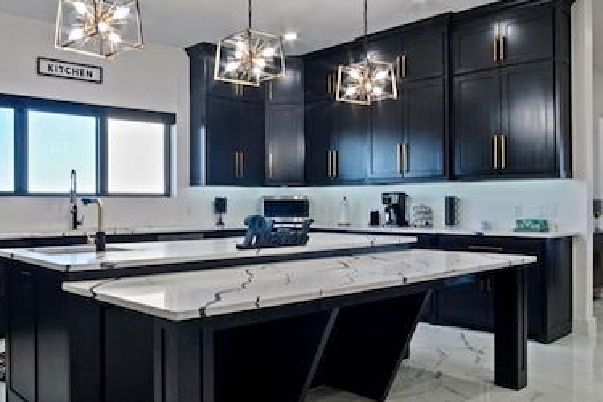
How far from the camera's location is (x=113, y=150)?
5957mm

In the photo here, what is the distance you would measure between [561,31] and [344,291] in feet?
12.9

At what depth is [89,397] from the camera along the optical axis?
253cm

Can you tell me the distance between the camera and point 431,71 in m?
5.91

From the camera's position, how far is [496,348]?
12.7 feet

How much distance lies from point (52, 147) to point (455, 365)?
424 cm

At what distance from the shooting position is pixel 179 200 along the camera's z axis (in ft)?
21.3

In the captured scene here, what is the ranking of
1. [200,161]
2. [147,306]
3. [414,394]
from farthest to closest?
[200,161] > [414,394] > [147,306]

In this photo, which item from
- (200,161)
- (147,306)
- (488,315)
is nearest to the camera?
(147,306)

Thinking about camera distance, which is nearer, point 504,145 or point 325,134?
point 504,145

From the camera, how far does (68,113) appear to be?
5.54 meters

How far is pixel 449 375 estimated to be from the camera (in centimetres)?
407

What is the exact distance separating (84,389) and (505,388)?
2.68 m

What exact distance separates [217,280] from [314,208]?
5.03 m

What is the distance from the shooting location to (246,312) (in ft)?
6.85

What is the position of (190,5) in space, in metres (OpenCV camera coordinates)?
(-1.04, -1.82, 5.09)

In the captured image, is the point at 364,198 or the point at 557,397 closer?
the point at 557,397

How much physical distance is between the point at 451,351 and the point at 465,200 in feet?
6.73

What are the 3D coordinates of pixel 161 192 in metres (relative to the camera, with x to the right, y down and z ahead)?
(-1.65, -0.10, 6.40)

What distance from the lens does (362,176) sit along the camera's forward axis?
6.61 meters

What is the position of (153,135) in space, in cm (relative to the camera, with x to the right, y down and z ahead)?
(-174, -76, 636)

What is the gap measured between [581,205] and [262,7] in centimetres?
340

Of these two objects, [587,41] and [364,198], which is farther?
[364,198]
